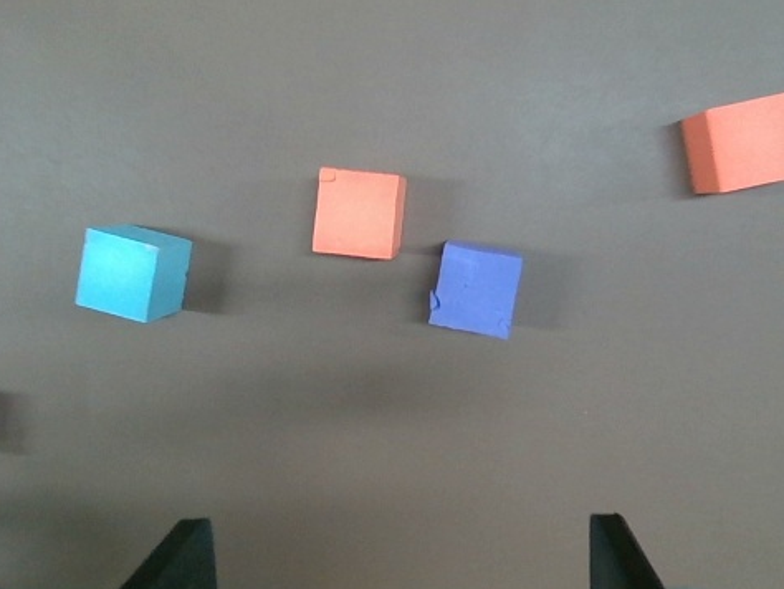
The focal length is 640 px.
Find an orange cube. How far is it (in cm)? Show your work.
Location: (748, 143)
Endpoints: (738, 103), (755, 186)
Size in pixels = sqrt((755 - 738)**2 + (186 - 103)**2) = 85 px
True size ~ 5.8 cm
Depth = focal length * true size / size in pixels = 640 * 5.8 / 85 = 43.7 cm
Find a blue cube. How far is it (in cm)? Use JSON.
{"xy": [134, 267], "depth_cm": 48.3}
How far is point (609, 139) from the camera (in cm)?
50.4
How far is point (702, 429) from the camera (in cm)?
53.3
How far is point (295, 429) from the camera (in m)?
0.557
